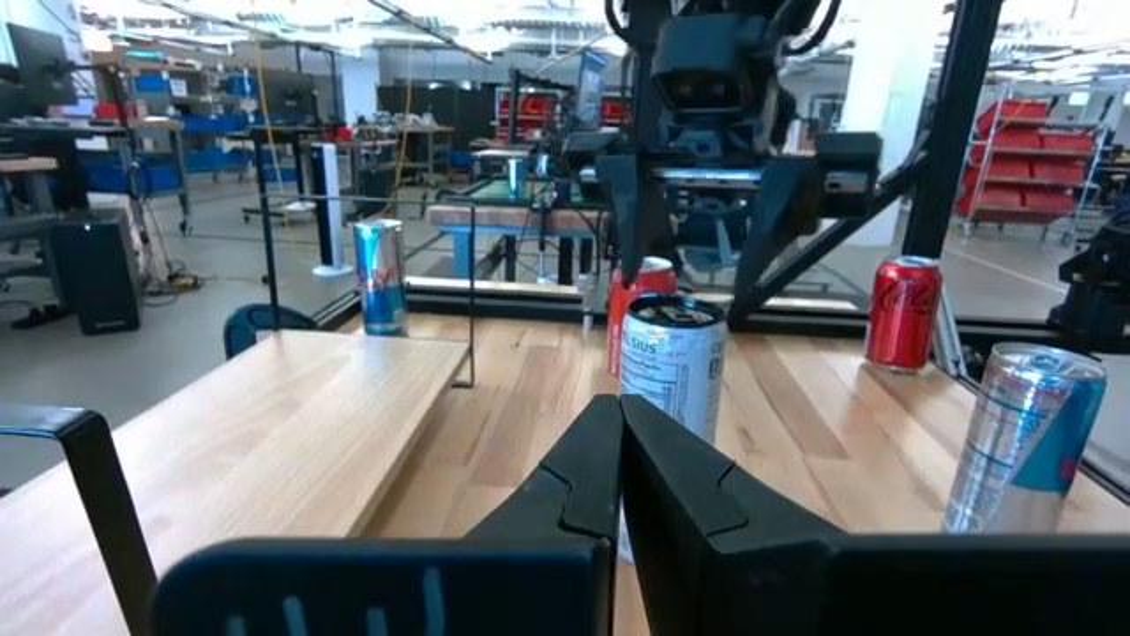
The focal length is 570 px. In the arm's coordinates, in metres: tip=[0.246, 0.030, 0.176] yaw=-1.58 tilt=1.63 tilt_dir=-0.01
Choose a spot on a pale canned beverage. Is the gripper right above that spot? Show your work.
Pale canned beverage: at (1042, 382)
Spot straight below the gripper: below the image
Gap right in the image ≈ 0.246 m
Gap up in the image ≈ 0.184 m
Image right, in the arm's axes = (cos(yaw), sin(yaw)) = (cos(-1.58), sin(-1.58)) = (-0.009, -1.000)
Image up, in the arm's axes = (-sin(yaw), cos(yaw)) = (1.000, -0.009)
Move = gap right × image right + gap up × image up = 0.246 × (-0.009, -1.000) + 0.184 × (1.000, -0.009) = (0.182, -0.248) m
New position = tip + move = (0.246, 0.030) + (0.182, -0.248) = (0.428, -0.218) m
Length of the move = √(0.182² + (-0.248)²) = 0.308 m
Lined up (within 0.02 m)? 0.308 ≥ 0.02, so no
